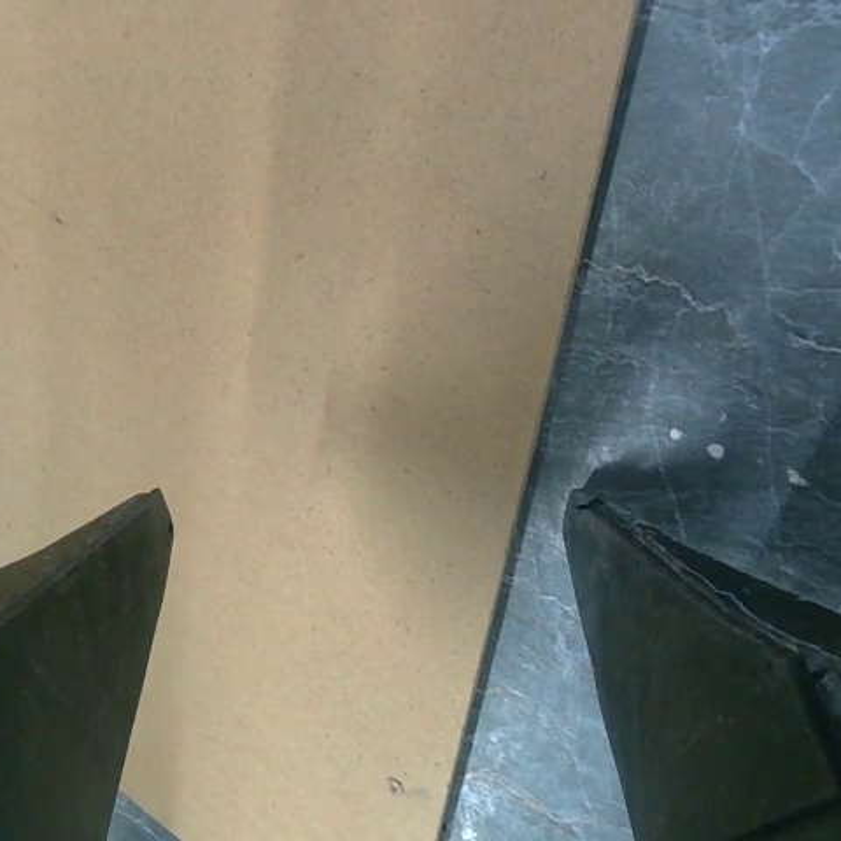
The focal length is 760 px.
Estimate how far the brown board located at (205, 214) sits to the left or right of the gripper tips.
A: right by 4.0 cm B: left by 4.0 cm

B

Project the fingertip-to-brown board located at (205, 214) vector onto the approach axis: how long is it?
A: 3.0 cm B: 7.7 cm C: 4.8 cm

B

